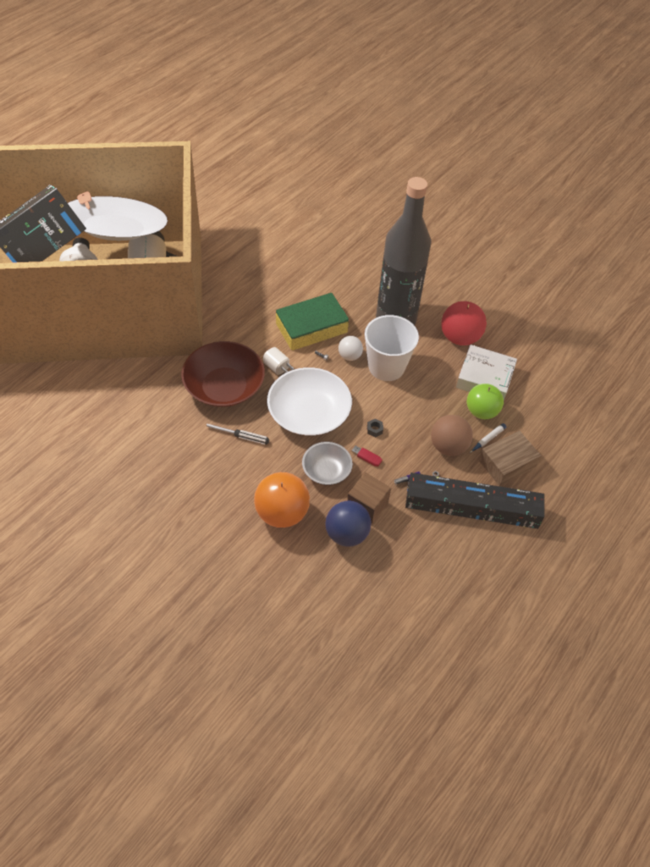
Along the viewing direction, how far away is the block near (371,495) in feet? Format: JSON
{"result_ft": 4}
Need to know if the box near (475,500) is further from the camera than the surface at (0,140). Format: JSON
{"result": false}
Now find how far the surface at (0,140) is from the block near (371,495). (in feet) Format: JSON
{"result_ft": 4}
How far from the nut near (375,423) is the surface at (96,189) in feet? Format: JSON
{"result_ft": 2}
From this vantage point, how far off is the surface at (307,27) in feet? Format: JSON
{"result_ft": 7}
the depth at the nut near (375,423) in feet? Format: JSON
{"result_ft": 5}
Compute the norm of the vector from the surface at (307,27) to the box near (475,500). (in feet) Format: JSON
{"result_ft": 5}
